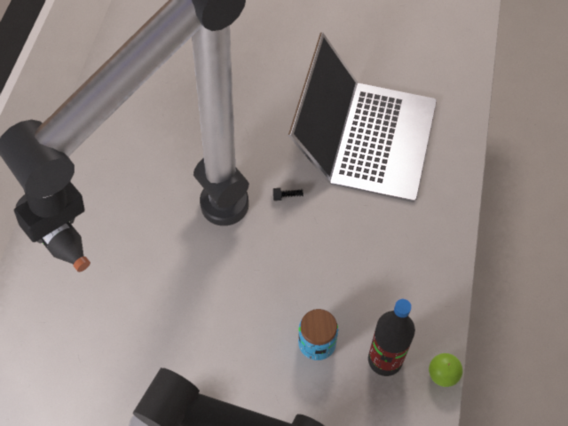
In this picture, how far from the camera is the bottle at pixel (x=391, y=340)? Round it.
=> 1.5 metres.
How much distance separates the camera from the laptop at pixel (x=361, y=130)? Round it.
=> 2.0 metres.
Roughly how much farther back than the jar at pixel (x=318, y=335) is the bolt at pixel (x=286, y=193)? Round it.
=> 0.3 metres.
